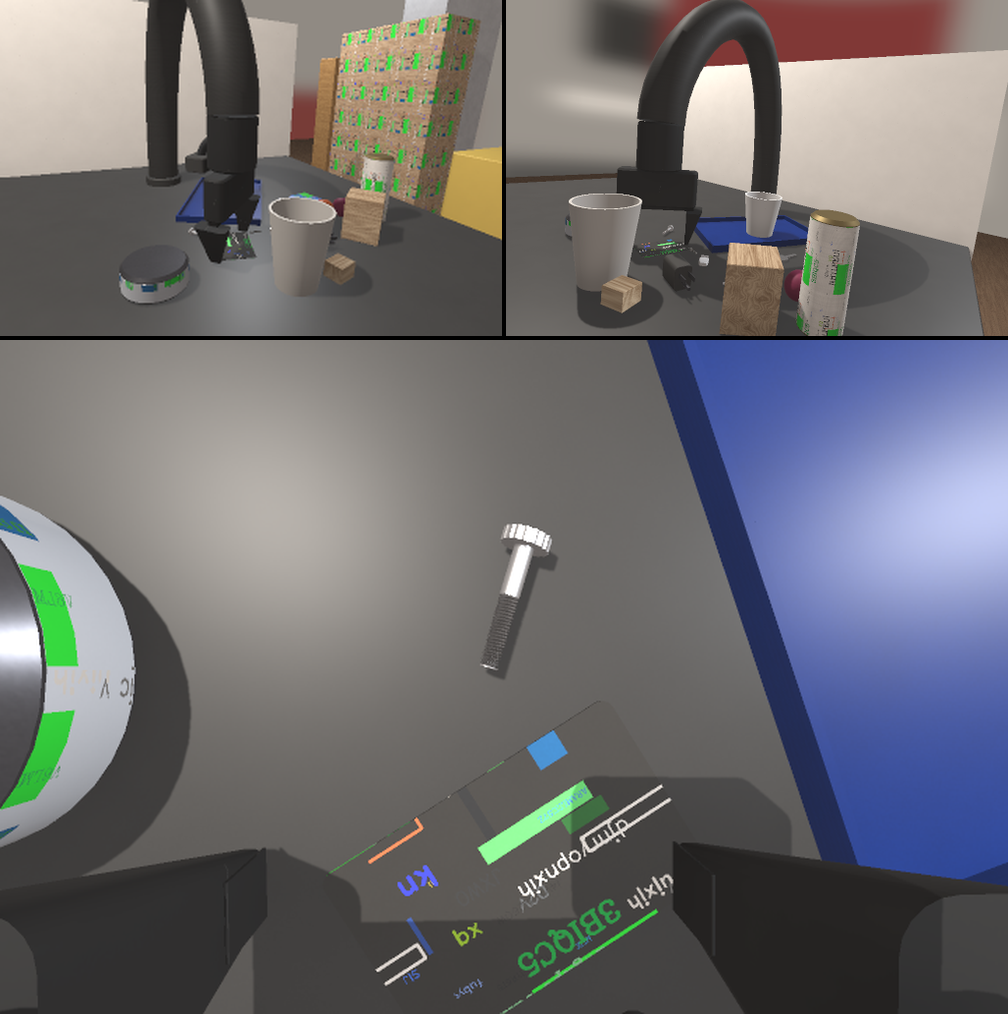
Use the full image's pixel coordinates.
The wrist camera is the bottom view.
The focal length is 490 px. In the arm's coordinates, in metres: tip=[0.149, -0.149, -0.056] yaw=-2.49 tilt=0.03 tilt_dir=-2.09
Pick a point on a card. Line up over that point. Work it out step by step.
Card: at (515, 873)
Spot straight below the gripper: (469, 868)
Gap right in the image ~ 0.012 m
Gap up in the image ~ -0.001 m
Image right, in the arm's axes = (cos(yaw), sin(yaw)) = (cos(-2.49), sin(-2.49)) = (-0.795, -0.606)
Image up, in the arm's axes = (-sin(yaw), cos(yaw)) = (0.606, -0.795)
Move = gap right * image right + gap up * image up = 0.012 * (-0.795, -0.606) + (-0.001) * (0.606, -0.795) = (-0.010, -0.006) m
New position = tip + move = (0.149, -0.149) + (-0.010, -0.006) = (0.139, -0.155) m
Length of the move = sqrt((-0.010)**2 + (-0.006)**2) = 0.012 m
Already lined up (within 0.02 m)? 0.012 < 0.02, so yes
